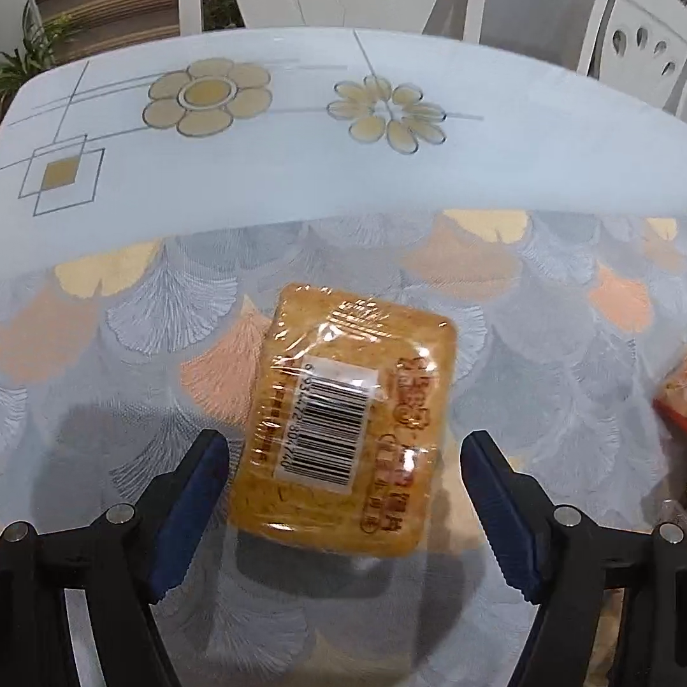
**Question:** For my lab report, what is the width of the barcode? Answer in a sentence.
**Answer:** The span of the barcode from edge to edge is 20 millimeters.

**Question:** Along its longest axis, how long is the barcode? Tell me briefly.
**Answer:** In real life, the barcode is about 34 millimeters long.

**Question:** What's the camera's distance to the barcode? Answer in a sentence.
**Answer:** The image puts the barcode at a depth of 101 millimeters.

